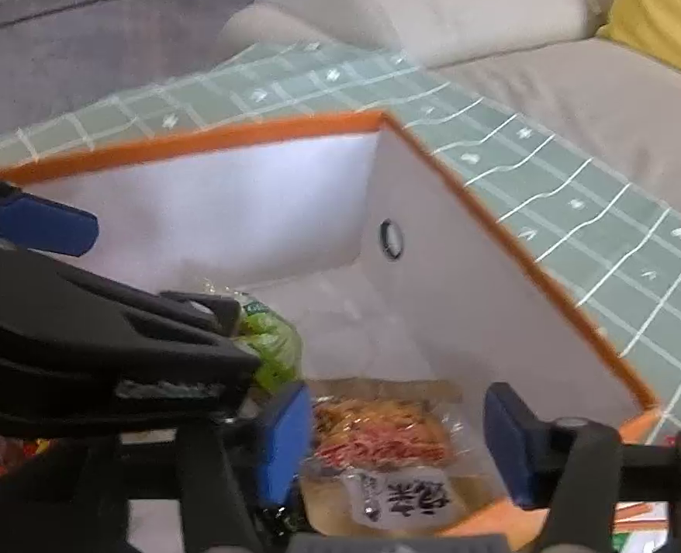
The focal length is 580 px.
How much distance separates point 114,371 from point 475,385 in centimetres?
23.1

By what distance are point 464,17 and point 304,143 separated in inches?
22.36

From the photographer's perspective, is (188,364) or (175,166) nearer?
(188,364)

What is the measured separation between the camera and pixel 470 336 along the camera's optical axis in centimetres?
28.8

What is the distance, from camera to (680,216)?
19.45 inches

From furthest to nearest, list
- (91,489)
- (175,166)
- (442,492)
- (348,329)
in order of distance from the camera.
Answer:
1. (348,329)
2. (175,166)
3. (442,492)
4. (91,489)

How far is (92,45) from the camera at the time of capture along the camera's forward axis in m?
1.612

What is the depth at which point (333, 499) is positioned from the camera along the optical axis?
23.0cm

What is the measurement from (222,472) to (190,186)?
0.230 metres

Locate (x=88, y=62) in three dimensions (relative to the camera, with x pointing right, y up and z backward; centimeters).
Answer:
(-75.7, 61.6, -151.7)

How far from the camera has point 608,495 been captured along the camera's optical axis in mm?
68

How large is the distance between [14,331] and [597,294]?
0.403m

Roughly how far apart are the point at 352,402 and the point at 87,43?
5.750 feet

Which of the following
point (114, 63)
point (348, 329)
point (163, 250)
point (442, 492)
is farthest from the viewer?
point (114, 63)

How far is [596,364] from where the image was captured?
20.9 centimetres

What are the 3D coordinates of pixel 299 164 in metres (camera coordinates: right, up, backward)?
(-0.023, 0.060, -0.309)

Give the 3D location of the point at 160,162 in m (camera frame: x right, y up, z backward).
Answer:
(-0.088, 0.055, -0.271)

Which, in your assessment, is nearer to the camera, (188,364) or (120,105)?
(188,364)

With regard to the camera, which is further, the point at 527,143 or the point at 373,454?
the point at 527,143

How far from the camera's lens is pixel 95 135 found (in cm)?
46.7

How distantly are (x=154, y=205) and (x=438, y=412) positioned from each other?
0.179 m

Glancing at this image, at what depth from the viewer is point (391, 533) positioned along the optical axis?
0.760 ft

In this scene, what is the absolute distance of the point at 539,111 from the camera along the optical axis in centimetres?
60.3
